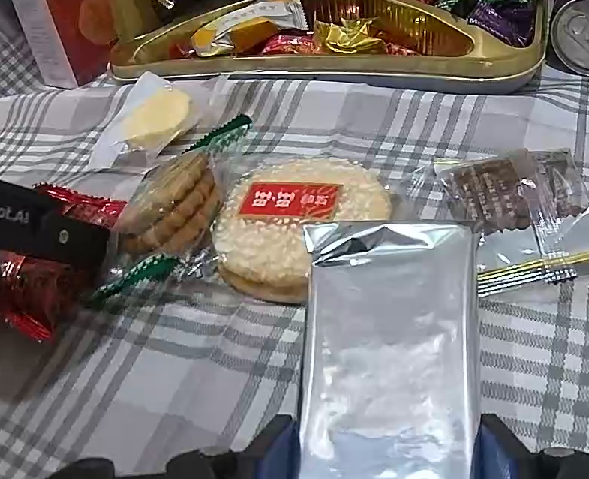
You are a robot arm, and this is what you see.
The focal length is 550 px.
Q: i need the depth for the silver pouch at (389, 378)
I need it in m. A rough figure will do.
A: about 0.13 m
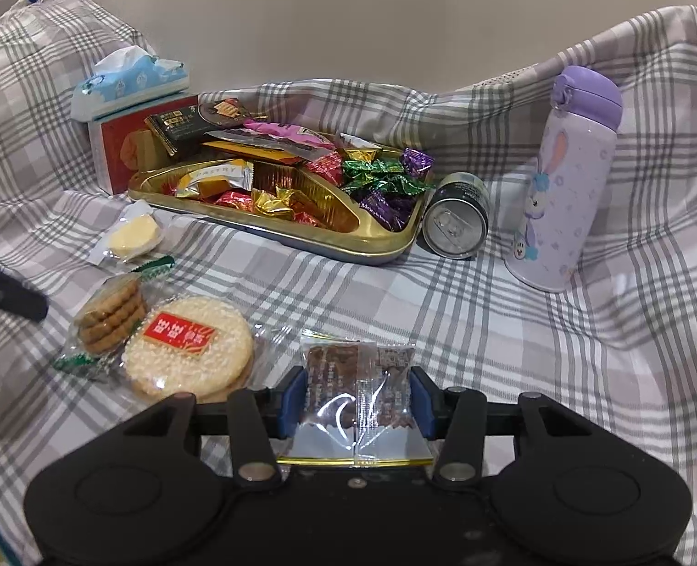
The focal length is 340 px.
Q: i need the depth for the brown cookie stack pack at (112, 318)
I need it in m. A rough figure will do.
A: about 0.15 m
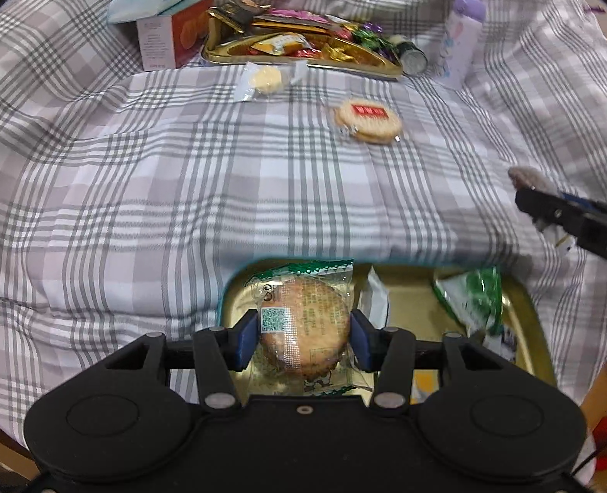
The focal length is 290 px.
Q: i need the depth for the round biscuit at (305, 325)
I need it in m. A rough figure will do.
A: about 0.14 m
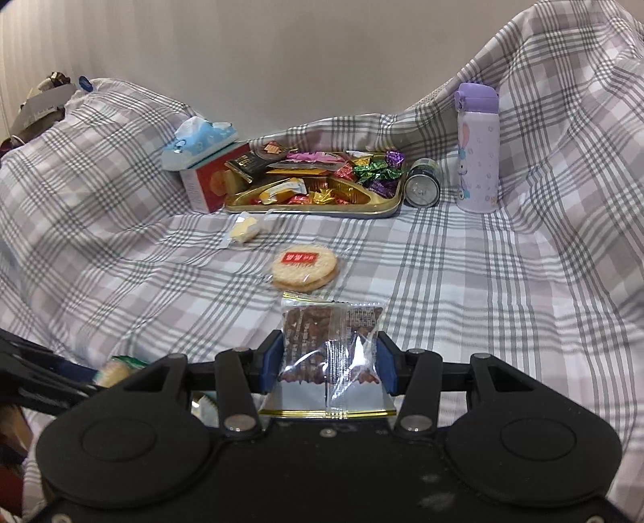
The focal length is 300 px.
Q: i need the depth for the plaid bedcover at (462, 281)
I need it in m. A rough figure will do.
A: about 0.29 m
